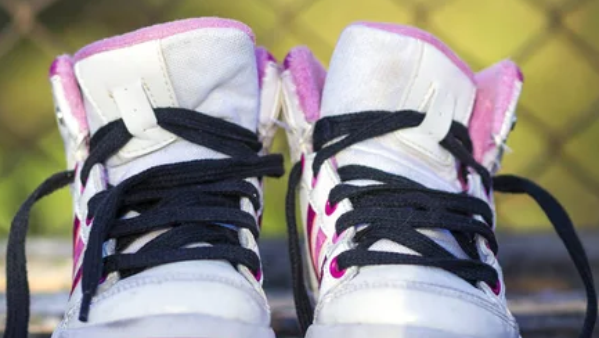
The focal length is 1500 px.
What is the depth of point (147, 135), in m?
0.542
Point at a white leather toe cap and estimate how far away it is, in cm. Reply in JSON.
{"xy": [181, 295], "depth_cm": 48.3}
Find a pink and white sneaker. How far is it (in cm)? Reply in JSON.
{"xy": [408, 211], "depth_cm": 52.4}
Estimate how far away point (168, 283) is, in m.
0.489
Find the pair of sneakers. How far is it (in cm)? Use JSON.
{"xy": [343, 189], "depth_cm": 53.9}
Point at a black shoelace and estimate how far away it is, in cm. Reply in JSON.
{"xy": [424, 211], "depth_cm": 52.9}
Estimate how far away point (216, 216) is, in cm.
51.8
